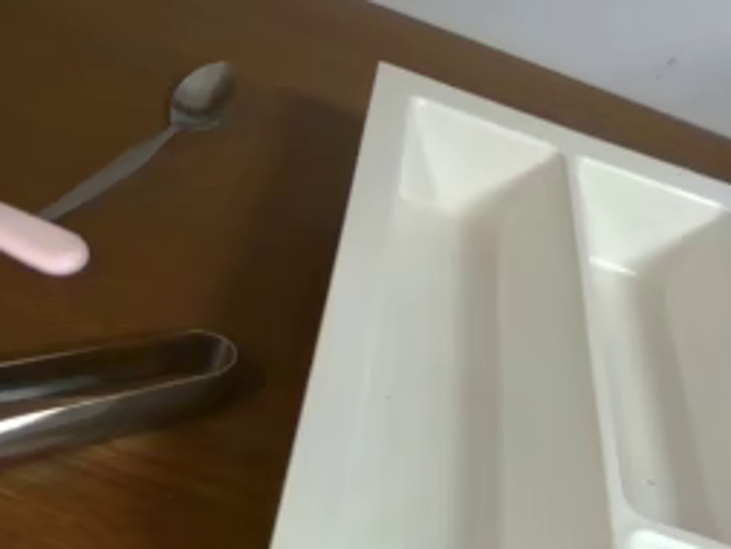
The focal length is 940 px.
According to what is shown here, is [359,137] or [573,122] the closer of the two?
[359,137]

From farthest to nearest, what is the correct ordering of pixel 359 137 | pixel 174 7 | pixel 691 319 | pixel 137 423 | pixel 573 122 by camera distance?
pixel 573 122
pixel 174 7
pixel 359 137
pixel 691 319
pixel 137 423

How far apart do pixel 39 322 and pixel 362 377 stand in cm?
11.6

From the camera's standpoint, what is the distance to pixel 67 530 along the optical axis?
259 millimetres

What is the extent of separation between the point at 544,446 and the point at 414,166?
6.15 inches

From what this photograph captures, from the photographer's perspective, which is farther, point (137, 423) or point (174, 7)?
point (174, 7)

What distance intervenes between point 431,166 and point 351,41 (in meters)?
0.150

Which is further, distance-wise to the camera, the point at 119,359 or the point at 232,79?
the point at 232,79

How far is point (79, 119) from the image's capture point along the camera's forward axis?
40.6cm

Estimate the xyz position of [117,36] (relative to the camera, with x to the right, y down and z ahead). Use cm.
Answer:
(-12.7, -12.2, 46.9)

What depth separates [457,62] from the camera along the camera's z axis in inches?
22.57

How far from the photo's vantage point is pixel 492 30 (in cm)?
60.0

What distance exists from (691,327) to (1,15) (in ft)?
1.166

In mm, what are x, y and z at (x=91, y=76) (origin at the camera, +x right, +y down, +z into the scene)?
(-130, -94, 434)

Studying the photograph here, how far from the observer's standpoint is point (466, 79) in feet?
1.834

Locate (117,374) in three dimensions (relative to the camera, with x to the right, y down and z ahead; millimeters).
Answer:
(-81, 32, 302)

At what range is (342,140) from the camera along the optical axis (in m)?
0.463

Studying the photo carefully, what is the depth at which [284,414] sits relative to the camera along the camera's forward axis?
0.318m

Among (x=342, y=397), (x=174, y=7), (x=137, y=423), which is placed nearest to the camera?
(x=342, y=397)

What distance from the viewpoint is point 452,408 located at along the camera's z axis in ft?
1.132

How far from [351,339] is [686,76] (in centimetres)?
39.8

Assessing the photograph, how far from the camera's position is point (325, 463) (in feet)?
0.803

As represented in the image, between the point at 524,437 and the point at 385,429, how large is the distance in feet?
0.159
